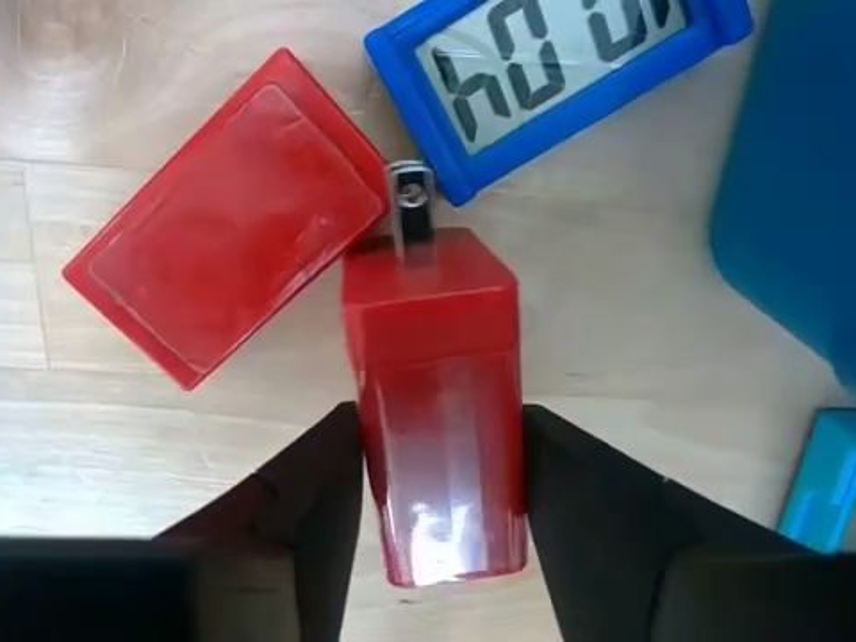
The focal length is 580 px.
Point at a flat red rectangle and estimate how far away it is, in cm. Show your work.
Location: (225, 241)
Edges: (127, 336), (347, 117)
Size in the image = sqrt((347 - 127)^2 + (336 - 117)^2) = 310 px
True size: about 6.3 cm
Distance from the camera = focal length * true size / size in the image = 580 * 6.3 / 310 = 11.8 cm
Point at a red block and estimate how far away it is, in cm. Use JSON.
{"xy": [432, 428], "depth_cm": 9.2}
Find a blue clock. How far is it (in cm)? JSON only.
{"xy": [559, 66], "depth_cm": 10.9}
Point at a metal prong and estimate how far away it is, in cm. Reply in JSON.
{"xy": [409, 193], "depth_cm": 10.9}
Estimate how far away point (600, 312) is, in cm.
13.9
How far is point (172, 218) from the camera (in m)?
0.112
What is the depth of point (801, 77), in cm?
10.2
